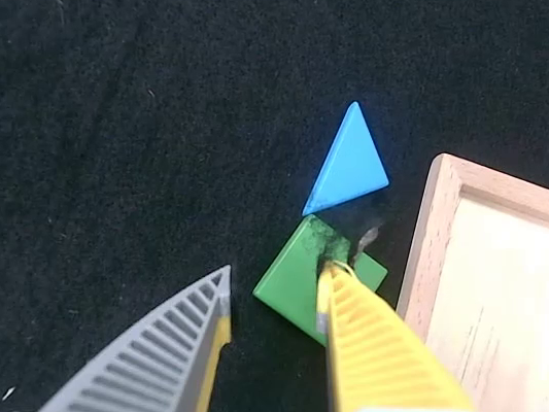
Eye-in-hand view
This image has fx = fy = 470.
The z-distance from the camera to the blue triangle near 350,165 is 7 inches.
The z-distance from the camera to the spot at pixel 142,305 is 6 inches.
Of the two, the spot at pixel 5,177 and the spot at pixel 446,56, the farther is the spot at pixel 446,56.
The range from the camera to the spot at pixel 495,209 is 7 inches.
